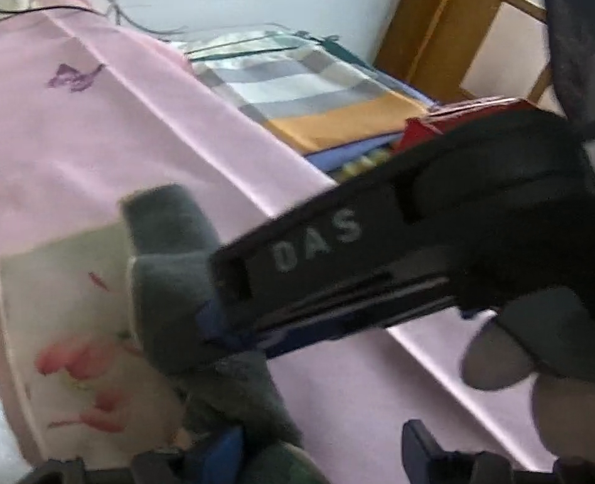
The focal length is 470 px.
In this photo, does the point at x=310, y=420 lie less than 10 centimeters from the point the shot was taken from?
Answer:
No
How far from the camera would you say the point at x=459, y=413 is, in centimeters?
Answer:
About 20.0 centimeters
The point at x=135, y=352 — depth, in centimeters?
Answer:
About 18.6 centimeters
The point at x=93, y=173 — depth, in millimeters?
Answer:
About 260 millimeters
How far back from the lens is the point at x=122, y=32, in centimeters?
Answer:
About 41.4 centimeters
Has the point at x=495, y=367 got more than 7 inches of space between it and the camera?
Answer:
No
